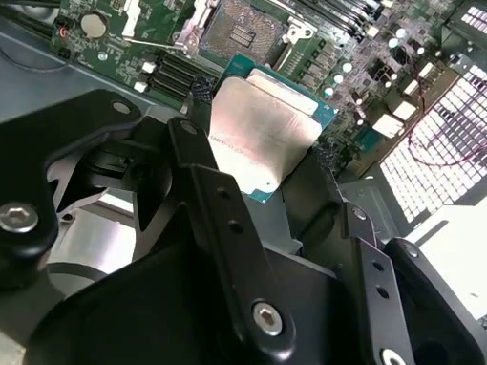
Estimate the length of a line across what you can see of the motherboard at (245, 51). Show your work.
Real size ≈ 32.9 cm
Opposite edges: (55, 51), (439, 51)
Size in the image = 439 - 55 = 384 px
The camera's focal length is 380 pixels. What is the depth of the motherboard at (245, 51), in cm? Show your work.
Distance from the camera = focal length · real size / size in the image = 380 · 32.9 / 384 = 32.6 cm
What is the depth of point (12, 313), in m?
0.059
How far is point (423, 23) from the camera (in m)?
0.309
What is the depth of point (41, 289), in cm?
6.3
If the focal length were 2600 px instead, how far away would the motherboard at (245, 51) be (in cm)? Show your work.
Distance from the camera = focal length · real size / size in the image = 2600 · 32.9 / 384 = 222.8 cm
